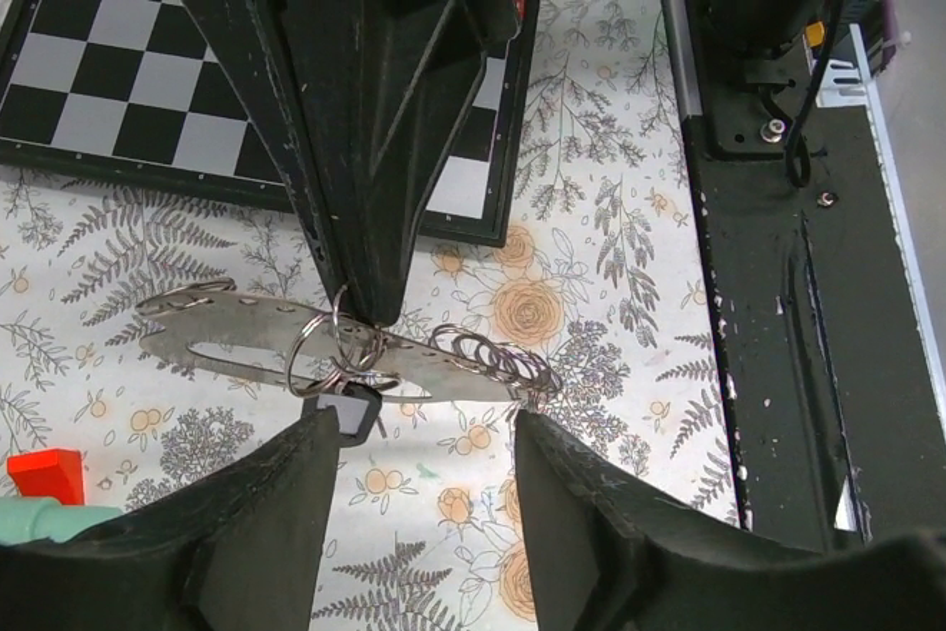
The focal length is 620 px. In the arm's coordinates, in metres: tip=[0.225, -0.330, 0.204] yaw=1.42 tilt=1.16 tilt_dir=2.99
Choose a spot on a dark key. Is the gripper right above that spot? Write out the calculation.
Dark key: pixel (354, 412)
Where the gripper would land: (416, 485)
Gap right in the picture ≈ -0.017 m
Gap up in the picture ≈ 0.005 m
Picture right, in the arm's axes = (cos(yaw), sin(yaw)) = (cos(1.42), sin(1.42)) = (0.150, 0.989)
Picture up, in the arm's axes = (-sin(yaw), cos(yaw)) = (-0.989, 0.150)
Move = gap right · picture right + gap up · picture up = -0.017 · (0.150, 0.989) + 0.005 · (-0.989, 0.150) = (-0.007, -0.016) m
New position = tip + move = (0.225, -0.330) + (-0.007, -0.016) = (0.218, -0.346) m
Distance to move = √((-0.007)² + (-0.016)²) = 0.017 m
Lined up (within 0.02 m)? 0.017 < 0.02, so yes
